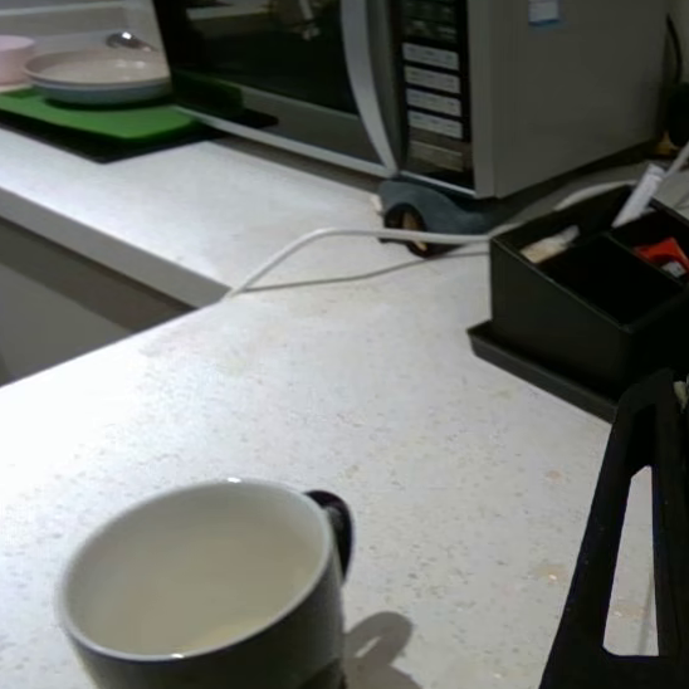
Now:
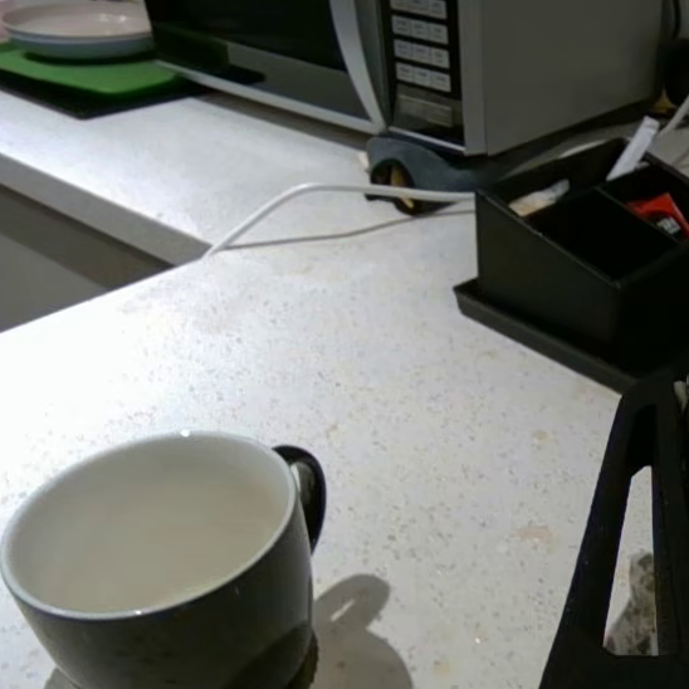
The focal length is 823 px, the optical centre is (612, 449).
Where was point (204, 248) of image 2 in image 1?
[223, 291]
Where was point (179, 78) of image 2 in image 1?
[195, 123]
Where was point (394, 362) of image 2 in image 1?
[410, 403]
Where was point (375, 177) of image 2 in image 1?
[388, 221]
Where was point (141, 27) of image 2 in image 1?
[159, 72]
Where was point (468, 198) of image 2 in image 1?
[479, 241]
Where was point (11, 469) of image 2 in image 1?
[45, 510]
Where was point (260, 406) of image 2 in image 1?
[283, 448]
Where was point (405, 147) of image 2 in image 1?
[417, 191]
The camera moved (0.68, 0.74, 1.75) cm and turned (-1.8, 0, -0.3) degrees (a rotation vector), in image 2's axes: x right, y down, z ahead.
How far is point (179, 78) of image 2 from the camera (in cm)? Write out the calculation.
In image 1: (195, 123)
Lens distortion: too large to triangulate
Depth ≈ 94.3 cm
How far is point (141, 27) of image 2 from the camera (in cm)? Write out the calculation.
In image 1: (159, 72)
Lens distortion: too large to triangulate
Depth ≈ 101.5 cm
